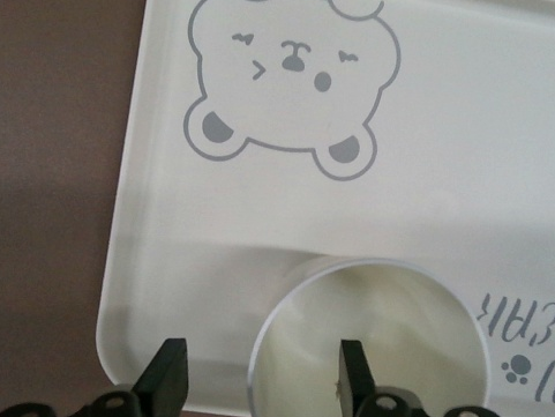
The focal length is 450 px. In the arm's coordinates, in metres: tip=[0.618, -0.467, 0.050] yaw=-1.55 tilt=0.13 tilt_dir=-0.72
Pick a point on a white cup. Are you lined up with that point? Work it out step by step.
White cup: at (420, 336)
Going straight down, the gripper lands at: (261, 377)
Error right in the picture ≈ 0.073 m
Error up in the picture ≈ 0.002 m
Picture right, in the arm's axes = (cos(yaw), sin(yaw)) = (cos(-1.55), sin(-1.55)) = (0.021, -1.000)
Picture up, in the arm's axes = (-sin(yaw), cos(yaw)) = (1.000, 0.021)
Move = error right * picture right + error up * picture up = 0.073 * (0.021, -1.000) + 0.002 * (1.000, 0.021) = (0.004, -0.073) m
Goal = tip + move = (0.618, -0.467) + (0.004, -0.073) = (0.622, -0.540) m
Distance to move = sqrt(0.004^2 + (-0.073)^2) = 0.073 m
Lined up (within 0.02 m)? 0.073 >= 0.02, so no
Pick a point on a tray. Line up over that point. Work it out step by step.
Tray: at (336, 104)
Going straight down, the gripper lands at: (261, 377)
Error right in the picture ≈ 0.039 m
Error up in the picture ≈ 0.112 m
Picture right, in the arm's axes = (cos(yaw), sin(yaw)) = (cos(-1.55), sin(-1.55)) = (0.021, -1.000)
Picture up, in the arm's axes = (-sin(yaw), cos(yaw)) = (1.000, 0.021)
Move = error right * picture right + error up * picture up = 0.039 * (0.021, -1.000) + 0.112 * (1.000, 0.021) = (0.113, -0.037) m
Goal = tip + move = (0.618, -0.467) + (0.113, -0.037) = (0.731, -0.504) m
Distance to move = sqrt(0.113^2 + (-0.037)^2) = 0.119 m
Already lined up (within 0.02 m)? 0.119 >= 0.02, so no
